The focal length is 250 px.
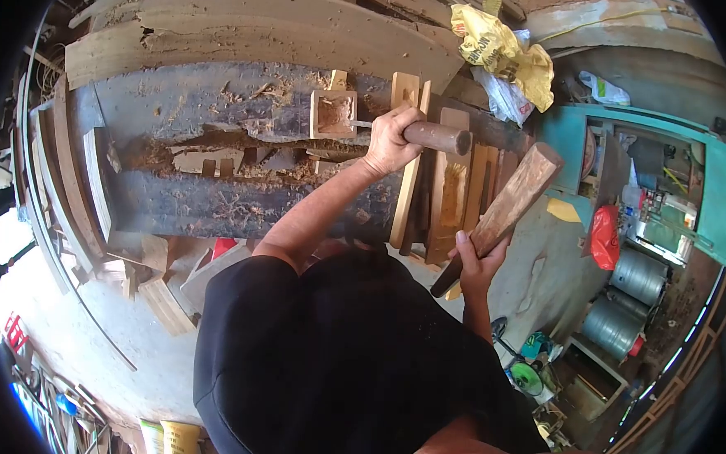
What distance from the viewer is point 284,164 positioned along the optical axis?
3.636ft

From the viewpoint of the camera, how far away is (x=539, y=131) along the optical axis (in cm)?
125.1

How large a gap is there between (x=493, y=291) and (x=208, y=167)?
2.200 m

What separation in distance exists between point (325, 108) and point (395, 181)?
23.9 centimetres

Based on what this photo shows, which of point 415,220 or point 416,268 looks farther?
point 416,268

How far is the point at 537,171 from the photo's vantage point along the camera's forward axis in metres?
0.211

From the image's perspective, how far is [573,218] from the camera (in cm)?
194.0

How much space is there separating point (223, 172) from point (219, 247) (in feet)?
1.022

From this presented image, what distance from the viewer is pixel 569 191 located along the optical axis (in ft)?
3.810

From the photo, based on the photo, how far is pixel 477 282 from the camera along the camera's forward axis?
0.335 metres

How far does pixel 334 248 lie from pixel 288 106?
306 mm

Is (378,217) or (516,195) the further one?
(378,217)

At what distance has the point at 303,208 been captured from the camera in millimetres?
351

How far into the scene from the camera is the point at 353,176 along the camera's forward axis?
365 mm

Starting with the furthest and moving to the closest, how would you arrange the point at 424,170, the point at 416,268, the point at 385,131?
the point at 416,268 → the point at 424,170 → the point at 385,131

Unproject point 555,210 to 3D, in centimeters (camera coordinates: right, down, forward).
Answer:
(169.9, -14.8, 177.2)

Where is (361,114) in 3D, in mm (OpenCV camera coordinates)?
(-6, -248, 521)

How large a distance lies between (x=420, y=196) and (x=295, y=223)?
14.32 inches

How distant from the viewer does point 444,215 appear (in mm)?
618

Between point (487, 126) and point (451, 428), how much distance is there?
68.8 centimetres

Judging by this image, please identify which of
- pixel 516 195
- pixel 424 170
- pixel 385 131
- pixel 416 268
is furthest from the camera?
pixel 416 268

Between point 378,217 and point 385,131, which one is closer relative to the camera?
point 385,131

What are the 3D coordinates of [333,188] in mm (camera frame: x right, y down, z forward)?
(-42, -54, 358)
